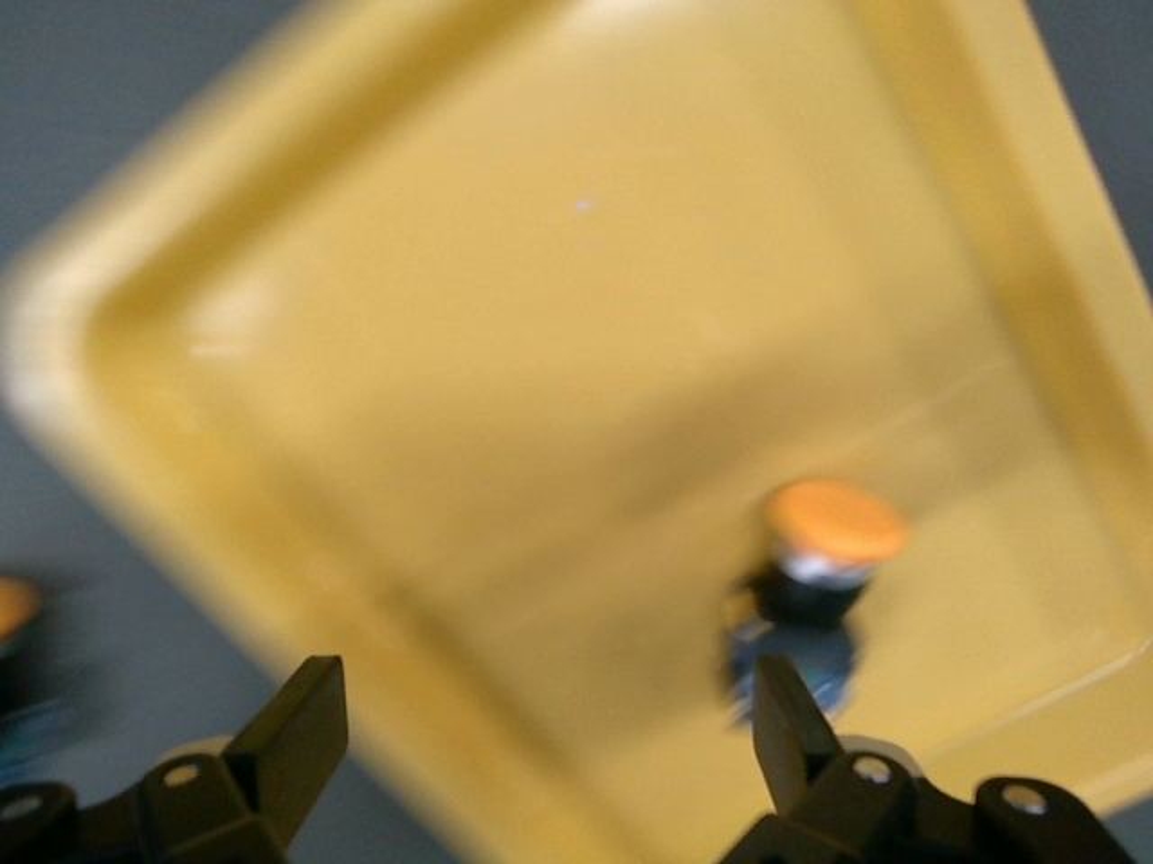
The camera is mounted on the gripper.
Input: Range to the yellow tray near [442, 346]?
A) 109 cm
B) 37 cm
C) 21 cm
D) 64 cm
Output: C) 21 cm
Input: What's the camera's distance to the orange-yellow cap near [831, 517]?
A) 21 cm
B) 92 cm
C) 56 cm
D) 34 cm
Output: A) 21 cm
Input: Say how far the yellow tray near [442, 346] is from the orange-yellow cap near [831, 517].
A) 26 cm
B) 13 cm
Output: B) 13 cm
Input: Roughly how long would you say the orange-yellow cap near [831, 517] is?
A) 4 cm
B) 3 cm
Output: A) 4 cm
